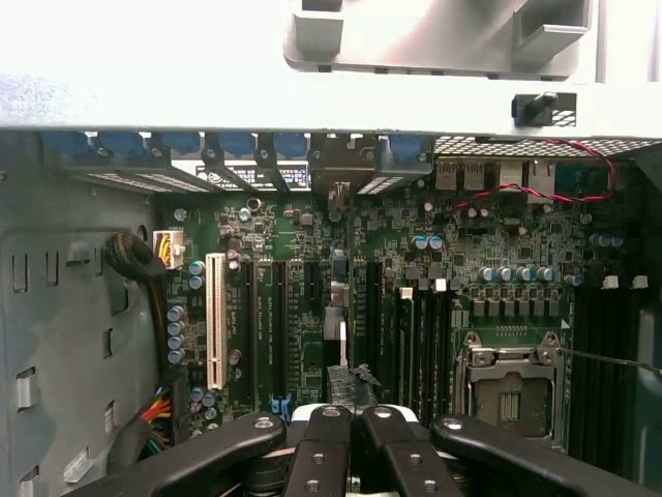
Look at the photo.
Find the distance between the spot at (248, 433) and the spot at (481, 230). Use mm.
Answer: It comes to 212 mm.
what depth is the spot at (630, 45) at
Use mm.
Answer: It's roughly 289 mm from the lens.
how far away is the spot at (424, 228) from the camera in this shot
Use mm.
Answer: Roughly 270 mm from the viewpoint.
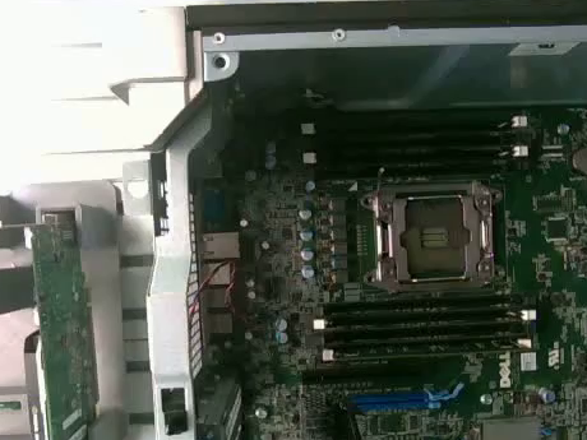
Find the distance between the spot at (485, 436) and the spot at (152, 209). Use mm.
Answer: It comes to 289 mm.
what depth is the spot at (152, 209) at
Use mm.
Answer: It's roughly 226 mm from the lens.
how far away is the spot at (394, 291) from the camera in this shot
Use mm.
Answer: Roughly 355 mm from the viewpoint.
